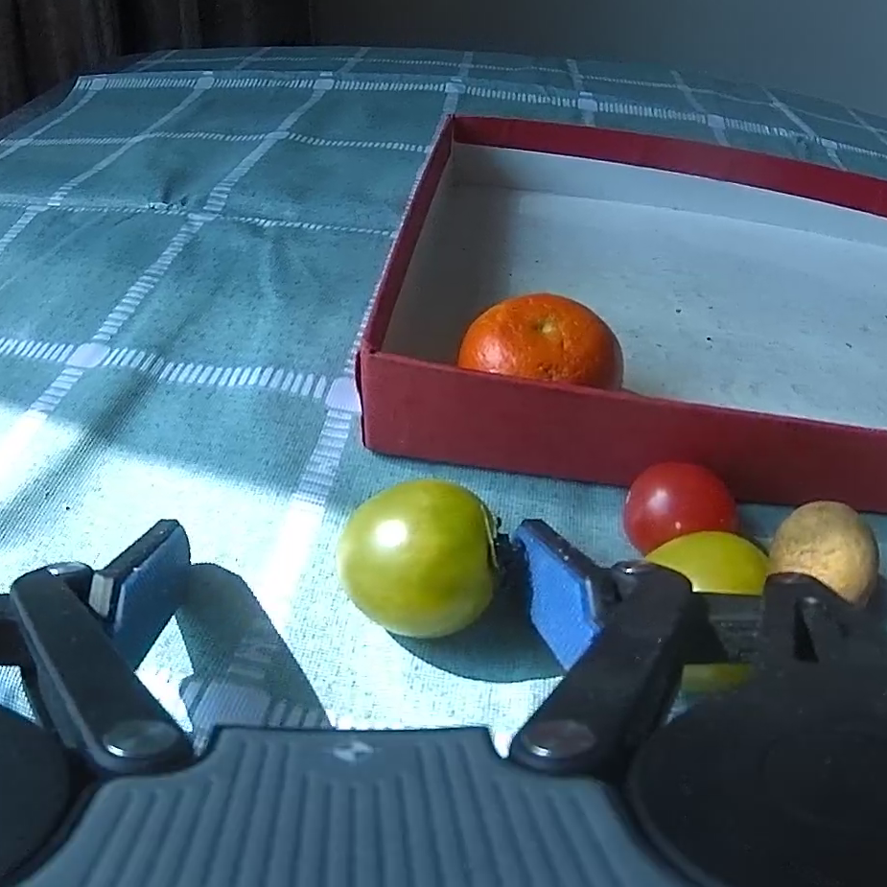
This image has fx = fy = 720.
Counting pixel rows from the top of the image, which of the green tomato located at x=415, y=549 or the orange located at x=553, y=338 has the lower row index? the orange
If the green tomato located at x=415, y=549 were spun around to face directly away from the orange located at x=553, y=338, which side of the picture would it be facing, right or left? left
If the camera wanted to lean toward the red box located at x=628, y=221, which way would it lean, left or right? right
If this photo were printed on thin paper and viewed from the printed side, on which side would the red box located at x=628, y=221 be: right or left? right
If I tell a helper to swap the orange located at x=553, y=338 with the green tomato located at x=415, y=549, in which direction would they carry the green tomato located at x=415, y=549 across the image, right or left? right
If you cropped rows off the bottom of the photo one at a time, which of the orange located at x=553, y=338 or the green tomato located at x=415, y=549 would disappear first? the green tomato
